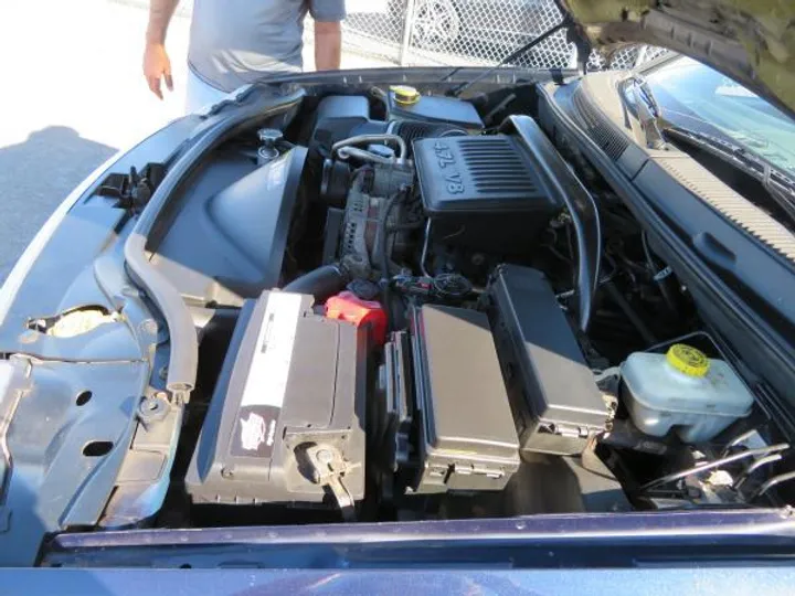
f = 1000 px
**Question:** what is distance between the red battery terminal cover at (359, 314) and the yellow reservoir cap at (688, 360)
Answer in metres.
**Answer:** 0.450 metres.

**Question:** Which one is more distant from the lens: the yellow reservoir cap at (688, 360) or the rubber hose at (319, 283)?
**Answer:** The rubber hose.

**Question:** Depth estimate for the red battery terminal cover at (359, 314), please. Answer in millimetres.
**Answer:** 1408 millimetres.

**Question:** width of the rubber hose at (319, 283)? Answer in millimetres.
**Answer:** 52 millimetres.

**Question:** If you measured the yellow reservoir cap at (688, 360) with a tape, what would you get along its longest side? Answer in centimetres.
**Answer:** 5.5 centimetres.

